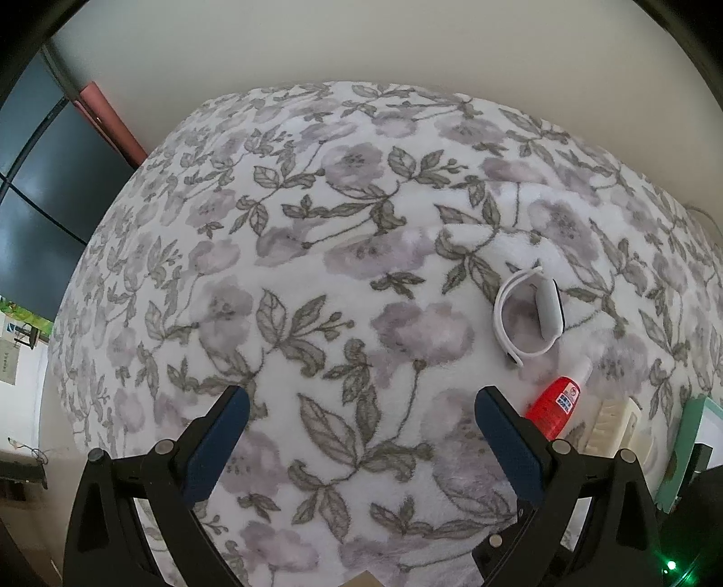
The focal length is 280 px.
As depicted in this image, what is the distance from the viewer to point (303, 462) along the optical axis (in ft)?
0.55

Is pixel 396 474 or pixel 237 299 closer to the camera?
pixel 396 474

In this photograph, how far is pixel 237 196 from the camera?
268mm

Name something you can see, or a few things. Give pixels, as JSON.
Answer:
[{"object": "teal box", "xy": [687, 433]}, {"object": "clip", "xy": [610, 424]}]

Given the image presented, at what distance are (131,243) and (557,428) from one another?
51.5 cm

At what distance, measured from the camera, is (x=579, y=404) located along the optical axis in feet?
0.47

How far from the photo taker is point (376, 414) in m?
0.17

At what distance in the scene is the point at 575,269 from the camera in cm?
17.0

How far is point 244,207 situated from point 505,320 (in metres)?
0.26

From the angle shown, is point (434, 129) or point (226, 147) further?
point (226, 147)

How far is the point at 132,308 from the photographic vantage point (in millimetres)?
249

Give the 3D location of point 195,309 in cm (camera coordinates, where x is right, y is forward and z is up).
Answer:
(-15.0, 22.2, 0.1)

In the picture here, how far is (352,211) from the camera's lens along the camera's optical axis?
228 mm

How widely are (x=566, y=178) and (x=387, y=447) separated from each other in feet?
0.98

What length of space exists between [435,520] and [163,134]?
1319 millimetres

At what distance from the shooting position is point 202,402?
19.3cm

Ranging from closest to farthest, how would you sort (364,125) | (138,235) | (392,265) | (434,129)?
(392,265)
(434,129)
(364,125)
(138,235)

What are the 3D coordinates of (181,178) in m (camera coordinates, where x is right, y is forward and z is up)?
(-0.269, 0.320, 0.199)
